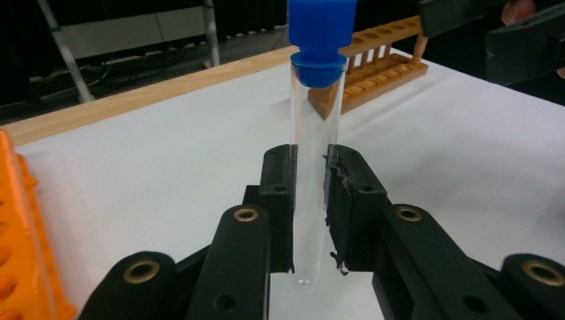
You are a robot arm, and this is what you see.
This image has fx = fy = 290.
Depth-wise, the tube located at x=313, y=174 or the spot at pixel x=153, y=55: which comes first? the tube located at x=313, y=174
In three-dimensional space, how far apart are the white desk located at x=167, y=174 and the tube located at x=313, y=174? 23 centimetres
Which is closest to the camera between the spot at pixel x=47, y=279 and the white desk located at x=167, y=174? the spot at pixel x=47, y=279
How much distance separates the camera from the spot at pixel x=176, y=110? 37 centimetres
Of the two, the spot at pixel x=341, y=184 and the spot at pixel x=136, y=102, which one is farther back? the spot at pixel x=136, y=102
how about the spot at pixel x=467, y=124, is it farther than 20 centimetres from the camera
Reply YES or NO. YES
